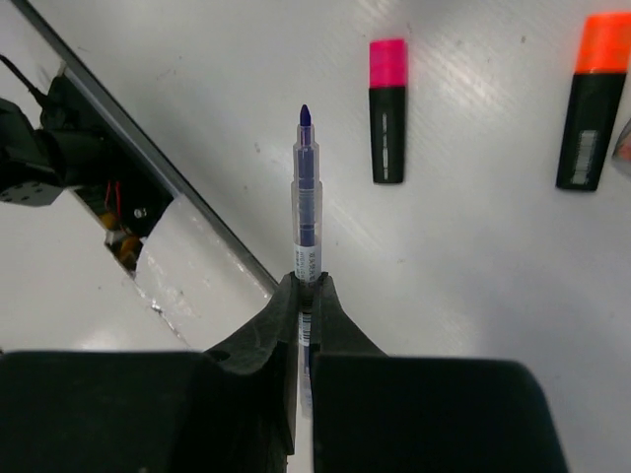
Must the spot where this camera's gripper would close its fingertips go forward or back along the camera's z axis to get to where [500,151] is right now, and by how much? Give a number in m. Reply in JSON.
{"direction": "forward", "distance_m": 0.124}

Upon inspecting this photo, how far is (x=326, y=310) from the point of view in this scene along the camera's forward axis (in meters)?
0.104

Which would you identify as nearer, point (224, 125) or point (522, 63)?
point (522, 63)

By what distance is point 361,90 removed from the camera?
303 millimetres

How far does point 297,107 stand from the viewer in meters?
0.329

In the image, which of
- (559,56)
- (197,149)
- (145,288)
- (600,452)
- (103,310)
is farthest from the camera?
(103,310)

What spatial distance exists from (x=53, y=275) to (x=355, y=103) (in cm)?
49.2

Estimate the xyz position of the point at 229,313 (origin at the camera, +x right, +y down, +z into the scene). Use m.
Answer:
(-0.101, 0.085, 0.410)

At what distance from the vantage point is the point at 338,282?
1.152ft

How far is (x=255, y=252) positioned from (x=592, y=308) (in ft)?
0.925

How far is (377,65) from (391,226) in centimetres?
12.3

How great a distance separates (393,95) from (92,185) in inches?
13.25

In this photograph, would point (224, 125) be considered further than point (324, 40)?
Yes

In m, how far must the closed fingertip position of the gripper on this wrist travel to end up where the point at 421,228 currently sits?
0.182

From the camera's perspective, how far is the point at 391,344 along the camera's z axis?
1.127 ft

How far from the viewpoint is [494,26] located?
0.257 m

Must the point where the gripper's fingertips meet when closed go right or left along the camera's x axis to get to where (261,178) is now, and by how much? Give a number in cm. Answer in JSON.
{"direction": "left", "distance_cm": 5.2}

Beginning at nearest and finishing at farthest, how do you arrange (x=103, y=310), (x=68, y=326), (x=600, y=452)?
(x=600, y=452) < (x=103, y=310) < (x=68, y=326)

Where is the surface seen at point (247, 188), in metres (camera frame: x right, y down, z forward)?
(-0.073, -0.043, 0.369)

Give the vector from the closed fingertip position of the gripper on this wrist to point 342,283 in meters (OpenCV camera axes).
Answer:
(0.022, 0.026, 0.201)

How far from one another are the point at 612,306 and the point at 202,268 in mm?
359

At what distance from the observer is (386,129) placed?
28.9cm

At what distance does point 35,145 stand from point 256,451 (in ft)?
1.237

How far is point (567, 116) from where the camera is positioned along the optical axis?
0.803 ft

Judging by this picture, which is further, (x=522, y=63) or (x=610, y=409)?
(x=610, y=409)

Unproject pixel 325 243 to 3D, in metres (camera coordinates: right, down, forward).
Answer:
(0.001, 0.009, 0.347)

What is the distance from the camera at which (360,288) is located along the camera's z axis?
0.344 meters
